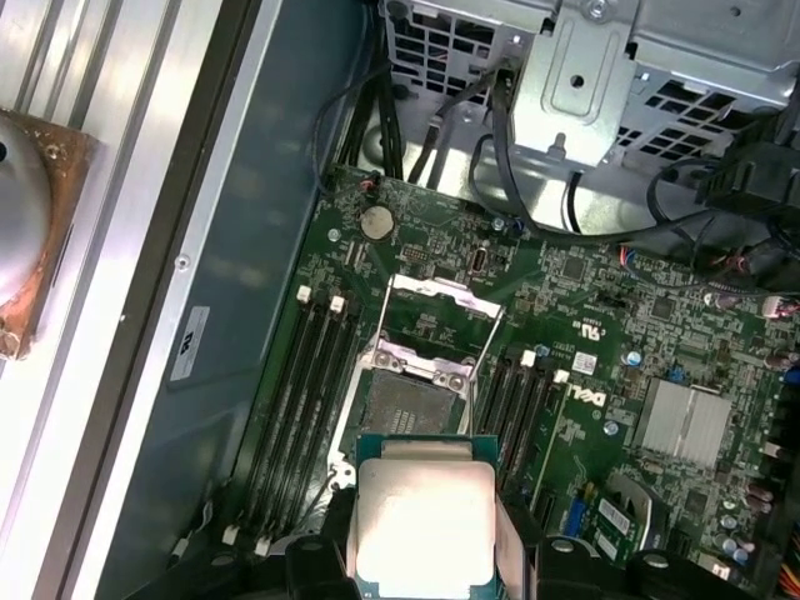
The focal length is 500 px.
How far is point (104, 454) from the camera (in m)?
0.15
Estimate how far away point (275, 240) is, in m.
0.26
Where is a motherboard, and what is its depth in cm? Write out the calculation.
Position in the image: (626, 394)
Opposite edges: (272, 343), (759, 481)
Size in pixels = sqrt((759 - 272)^2 + (481 - 343)^2) = 506 px
Actual size ≈ 30.6 cm
Distance from the camera = focal length * actual size / size in pixels = 500 * 30.6 / 506 = 30.2 cm
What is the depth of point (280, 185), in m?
0.24
